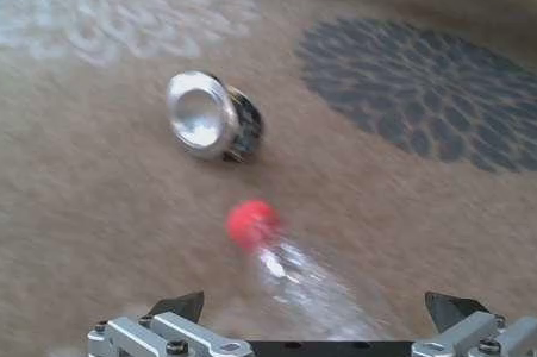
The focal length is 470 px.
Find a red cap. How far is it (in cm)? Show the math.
Pixel: (253, 220)
Opposite edges: (231, 236), (273, 209)
Apparent size = sqrt((273 - 231)^2 + (236 - 209)^2) = 50 px
Actual size: about 3.1 cm
Distance = focal length * actual size / apparent size = 470 * 3.1 / 50 = 29.1 cm
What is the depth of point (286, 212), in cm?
35.8
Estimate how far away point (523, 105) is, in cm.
58.0
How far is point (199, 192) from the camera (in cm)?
35.6
